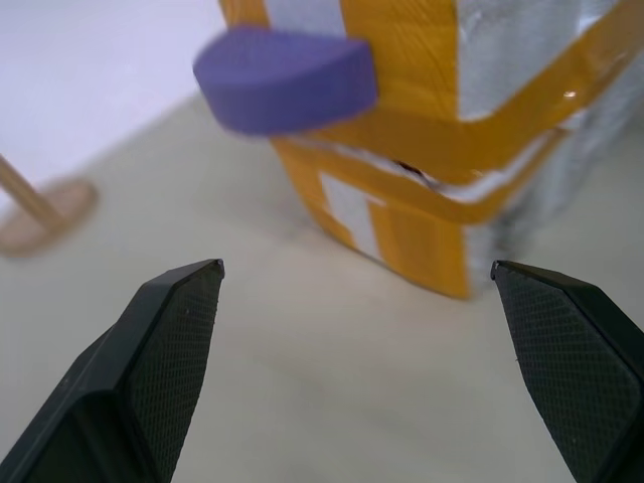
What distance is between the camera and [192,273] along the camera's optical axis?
0.280 feet

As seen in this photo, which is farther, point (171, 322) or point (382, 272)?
point (382, 272)

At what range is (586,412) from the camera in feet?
0.221

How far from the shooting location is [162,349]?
6.7cm

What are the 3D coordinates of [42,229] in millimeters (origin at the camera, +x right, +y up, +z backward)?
(-326, 16, -464)

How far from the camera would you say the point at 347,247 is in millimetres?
321

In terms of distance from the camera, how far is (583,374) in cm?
6.8

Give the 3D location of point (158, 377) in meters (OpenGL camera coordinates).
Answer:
(-0.027, -0.022, -0.066)

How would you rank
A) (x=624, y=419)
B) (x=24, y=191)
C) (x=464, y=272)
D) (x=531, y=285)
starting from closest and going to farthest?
(x=624, y=419) → (x=531, y=285) → (x=464, y=272) → (x=24, y=191)

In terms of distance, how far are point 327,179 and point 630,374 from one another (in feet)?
0.713

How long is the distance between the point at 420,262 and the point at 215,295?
0.179 meters

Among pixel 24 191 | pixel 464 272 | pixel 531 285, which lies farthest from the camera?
pixel 24 191

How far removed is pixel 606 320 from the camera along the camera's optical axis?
6.7 cm

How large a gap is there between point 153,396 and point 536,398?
0.075 meters

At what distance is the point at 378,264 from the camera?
302mm

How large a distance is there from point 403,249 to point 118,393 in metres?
0.217

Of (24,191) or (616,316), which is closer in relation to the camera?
(616,316)

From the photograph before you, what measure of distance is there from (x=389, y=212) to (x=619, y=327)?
0.175 m

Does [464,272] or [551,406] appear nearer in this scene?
[551,406]

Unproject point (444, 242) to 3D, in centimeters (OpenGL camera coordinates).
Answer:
(6.8, 0.1, -22.0)

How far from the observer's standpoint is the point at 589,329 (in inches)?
2.63

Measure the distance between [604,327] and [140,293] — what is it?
82mm

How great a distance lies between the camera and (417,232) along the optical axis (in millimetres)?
232
